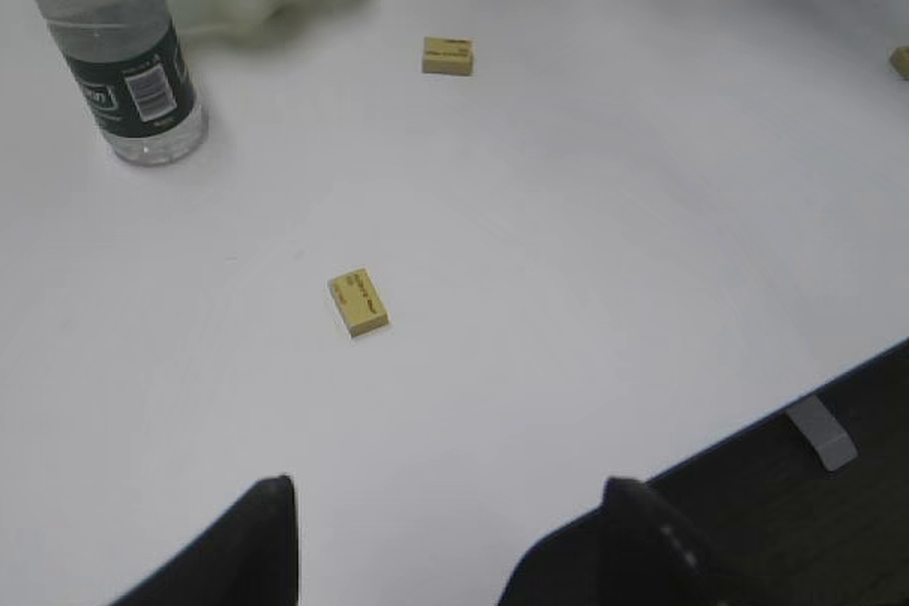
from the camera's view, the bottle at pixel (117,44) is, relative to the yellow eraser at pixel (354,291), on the left.
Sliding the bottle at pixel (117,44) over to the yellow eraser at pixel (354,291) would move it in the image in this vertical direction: down.
